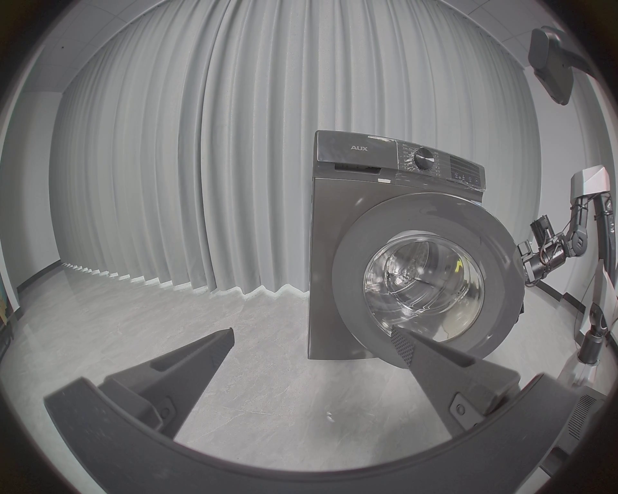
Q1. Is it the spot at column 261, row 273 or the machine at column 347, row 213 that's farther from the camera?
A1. The spot at column 261, row 273.

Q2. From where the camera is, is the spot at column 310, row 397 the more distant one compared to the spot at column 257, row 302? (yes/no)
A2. No.

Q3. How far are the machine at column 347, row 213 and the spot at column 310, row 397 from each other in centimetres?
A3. Approximately 65.6 centimetres.

